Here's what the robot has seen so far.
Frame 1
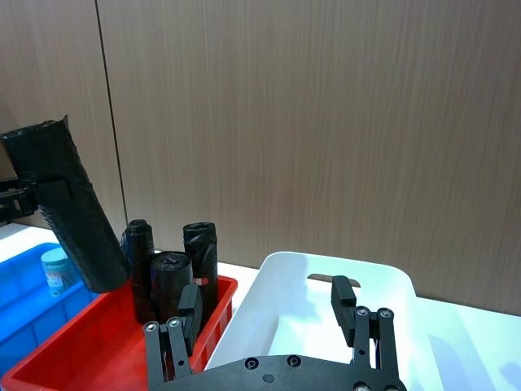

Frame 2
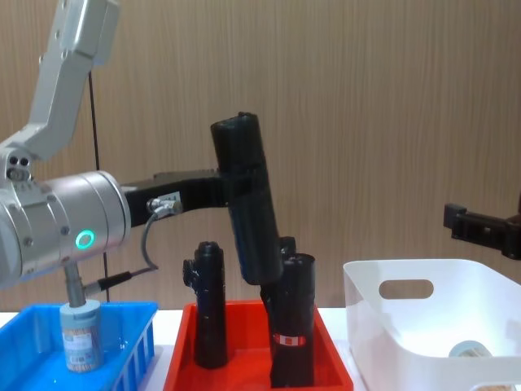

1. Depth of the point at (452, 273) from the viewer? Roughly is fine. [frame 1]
Depth: 52 cm.
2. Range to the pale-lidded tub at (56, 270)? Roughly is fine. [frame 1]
The depth is 51 cm.
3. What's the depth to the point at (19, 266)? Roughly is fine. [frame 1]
55 cm from the camera.
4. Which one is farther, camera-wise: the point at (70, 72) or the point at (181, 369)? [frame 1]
The point at (70, 72), by depth.
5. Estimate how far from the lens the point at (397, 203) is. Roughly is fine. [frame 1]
Close to 52 cm.
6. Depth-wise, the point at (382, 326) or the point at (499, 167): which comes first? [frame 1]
The point at (382, 326) is in front.
